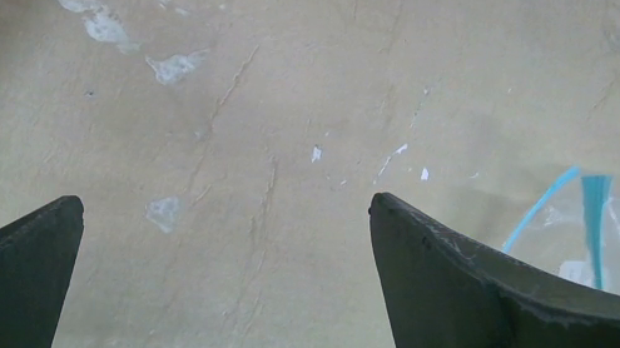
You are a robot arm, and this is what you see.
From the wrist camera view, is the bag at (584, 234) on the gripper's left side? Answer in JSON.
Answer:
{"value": false}
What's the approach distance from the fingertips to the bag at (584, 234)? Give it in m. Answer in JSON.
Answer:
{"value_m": 0.081}
